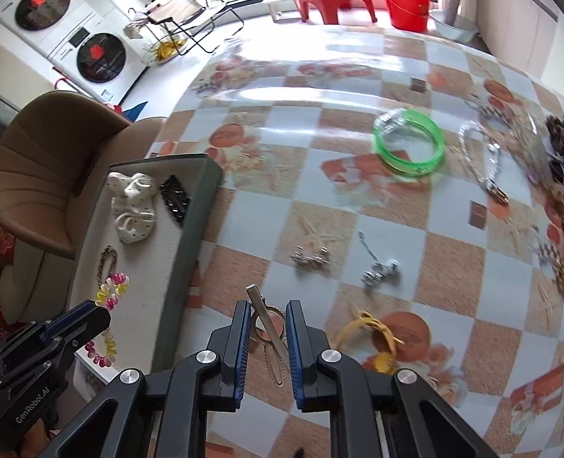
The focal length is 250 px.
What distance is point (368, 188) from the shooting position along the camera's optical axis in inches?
9.09

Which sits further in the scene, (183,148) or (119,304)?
(183,148)

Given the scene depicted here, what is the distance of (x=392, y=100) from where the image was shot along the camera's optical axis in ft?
0.84

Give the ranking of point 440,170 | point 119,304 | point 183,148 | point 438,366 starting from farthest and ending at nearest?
1. point 183,148
2. point 119,304
3. point 440,170
4. point 438,366

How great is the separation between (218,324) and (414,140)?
27.9 cm

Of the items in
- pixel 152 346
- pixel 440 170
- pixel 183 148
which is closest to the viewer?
pixel 440 170

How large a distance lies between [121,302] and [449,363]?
1.218 ft

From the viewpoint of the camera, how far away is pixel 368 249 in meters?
0.21

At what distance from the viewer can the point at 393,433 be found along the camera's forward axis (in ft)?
0.15

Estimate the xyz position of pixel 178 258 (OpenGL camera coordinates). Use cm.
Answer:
(-10.1, -2.7, -23.0)

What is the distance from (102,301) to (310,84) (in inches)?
13.33

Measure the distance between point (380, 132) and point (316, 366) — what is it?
0.24 metres

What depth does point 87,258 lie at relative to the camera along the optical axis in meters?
0.30

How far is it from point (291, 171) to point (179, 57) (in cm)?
216.1

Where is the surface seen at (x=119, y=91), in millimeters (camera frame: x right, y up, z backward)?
(-1390, 1253, -1632)

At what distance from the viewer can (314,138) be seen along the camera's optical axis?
0.27 meters

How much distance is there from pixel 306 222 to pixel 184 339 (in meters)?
0.17

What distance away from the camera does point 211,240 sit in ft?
0.86

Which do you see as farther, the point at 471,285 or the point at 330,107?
the point at 330,107

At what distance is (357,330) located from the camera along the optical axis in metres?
0.19

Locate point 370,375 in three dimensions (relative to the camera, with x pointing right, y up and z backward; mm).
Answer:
(29, -45, -66)

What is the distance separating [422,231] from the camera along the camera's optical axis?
0.20 m

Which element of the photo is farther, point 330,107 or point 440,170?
point 330,107
